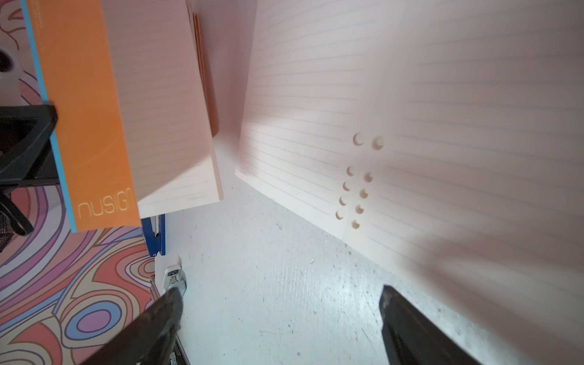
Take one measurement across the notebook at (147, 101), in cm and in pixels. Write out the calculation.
True size ≈ 13.2 cm
Opposite edges: (58, 116), (203, 92)
Size in the image = √((203 − 58)² + (116 − 92)²) = 147 px
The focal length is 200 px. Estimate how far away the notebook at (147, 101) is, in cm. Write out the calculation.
Depth = focal length × true size ÷ size in the image = 200 × 13.2 ÷ 147 = 18.0 cm
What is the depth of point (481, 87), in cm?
8.6
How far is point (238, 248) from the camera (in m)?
0.245
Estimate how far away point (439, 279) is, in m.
0.100
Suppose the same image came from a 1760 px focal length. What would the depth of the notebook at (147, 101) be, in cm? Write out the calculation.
Depth = focal length × true size ÷ size in the image = 1760 × 13.2 ÷ 147 = 158.0 cm
